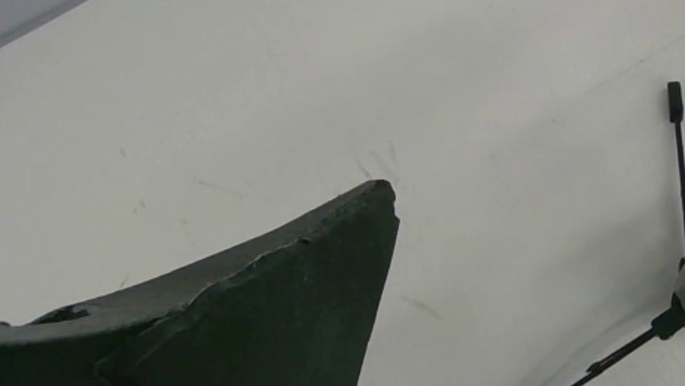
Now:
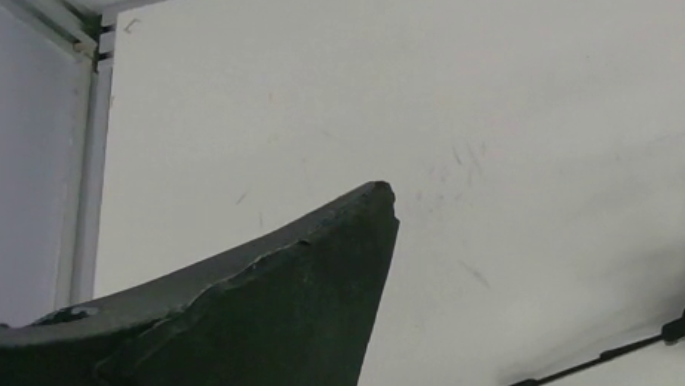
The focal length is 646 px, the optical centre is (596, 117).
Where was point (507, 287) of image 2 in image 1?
[460, 312]
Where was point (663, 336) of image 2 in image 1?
[656, 331]
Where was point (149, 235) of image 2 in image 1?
hidden
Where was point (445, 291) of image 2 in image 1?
[389, 336]
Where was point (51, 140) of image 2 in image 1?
out of view
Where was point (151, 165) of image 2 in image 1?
out of view
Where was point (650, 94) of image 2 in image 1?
[573, 32]
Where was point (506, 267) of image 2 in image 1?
[453, 289]
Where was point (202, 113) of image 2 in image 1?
[43, 196]
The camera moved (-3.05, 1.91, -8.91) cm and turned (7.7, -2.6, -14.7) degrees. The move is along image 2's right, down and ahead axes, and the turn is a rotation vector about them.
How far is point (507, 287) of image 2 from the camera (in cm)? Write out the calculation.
Same point in image 1: (460, 312)
Lens distortion: small
Corrected for the turn = (460, 312) rotated by (-7.7, 2.6, 14.7) degrees = (427, 368)
Shift in y = 368 − 287 = 81 px
Pixels from centre = 368 − 117 = 251 px
Depth = (focal length × move down − pixels from centre × move ahead) ÷ shift = (646 × 1.91 − 251 × (-8.91)) ÷ 81 = (1233.86 − (-2236.41)) ÷ 81 = 3470.27 ÷ 81 = 42.8 cm
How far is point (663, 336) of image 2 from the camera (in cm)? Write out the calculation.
Same point in image 1: (656, 331)
Lens distortion: small
Corrected for the turn = (656, 331) rotated by (-7.7, 2.6, 14.7) degrees = (618, 445)
Shift in y = 445 − 336 = 109 px
Pixels from centre = 445 − 117 = 328 px
Depth = (focal length × move down − pixels from centre × move ahead) ÷ shift = (646 × 1.91 − 328 × (-8.91)) ÷ 109 = (1233.86 − (-2922.48)) ÷ 109 = 4156.34 ÷ 109 = 38.1 cm
